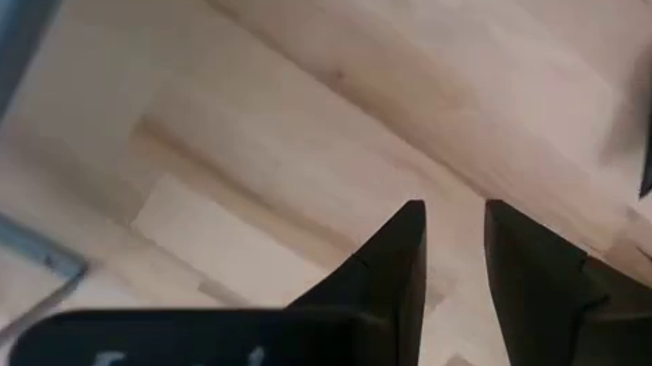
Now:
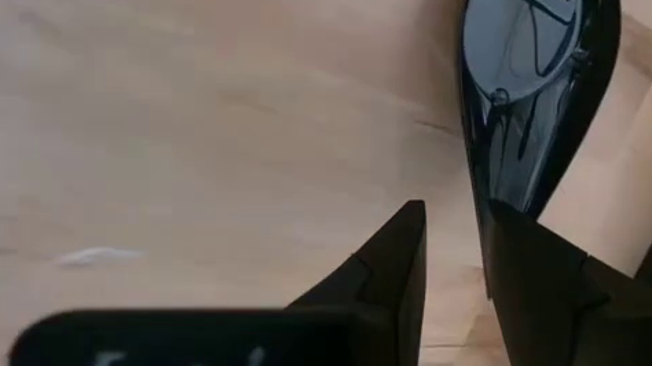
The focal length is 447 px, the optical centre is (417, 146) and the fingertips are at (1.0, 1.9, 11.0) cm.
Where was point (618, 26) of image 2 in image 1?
out of view
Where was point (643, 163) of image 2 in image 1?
out of view
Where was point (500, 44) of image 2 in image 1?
out of view
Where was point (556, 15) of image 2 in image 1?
out of view
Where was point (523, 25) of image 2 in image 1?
out of view
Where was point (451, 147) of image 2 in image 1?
[636, 132]
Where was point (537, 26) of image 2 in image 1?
out of view
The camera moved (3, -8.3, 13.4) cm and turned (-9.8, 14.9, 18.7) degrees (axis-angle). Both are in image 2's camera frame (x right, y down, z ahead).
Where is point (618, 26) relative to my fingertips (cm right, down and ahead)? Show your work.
Match in image 1: out of view, so can't triangulate
Depth by eye ≈ 12.5 cm
Right of the camera = (x - centre x) · depth / focal length = (618 - 417) · 12.5 / 447 = 5.6 cm
Down from the camera = (y - centre y) · depth / focal length = (26 - 146) · 12.5 / 447 = -3.4 cm
From the fingertips = (right, down, depth) - fingertips = (5.6, -3.4, 12.5) - (1.0, 1.9, 11.0) = (4.6, -5.3, 1.5) cm
If I closed now, would that point be between the fingertips? no
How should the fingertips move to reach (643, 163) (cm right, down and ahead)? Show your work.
Match in image 1: out of view, so can't triangulate
Depth by eye ≈ 16.4 cm
Right of the camera = (x - centre x) · depth / focal length = (643 - 417) · 16.4 / 447 = 8.3 cm
Down from the camera = (y - centre y) · depth / focal length = (163 - 146) · 16.4 / 447 = 0.6 cm
From the fingertips = (right, down, depth) - fingertips = (8.3, 0.6, 16.4) - (1.0, 1.9, 11.0) = (7.3, -1.3, 5.4) cm
If I closed now, would that point be between the fingertips? no
